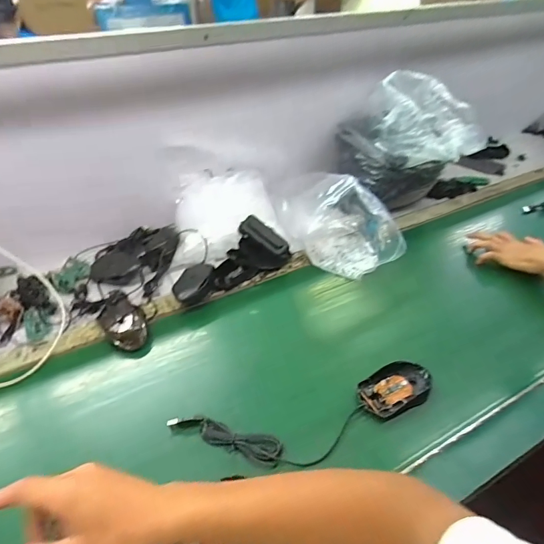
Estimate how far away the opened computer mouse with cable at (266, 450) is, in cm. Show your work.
Edges: (173, 431), (425, 367)
Actual size: about 34.0 cm
Size in pixels = sqrt((425 - 173)^2 + (431 - 367)^2) = 260 px
Focal length: about 380 px
Depth = focal length * actual size / size in pixels = 380 * 34.0 / 260 = 49.7 cm
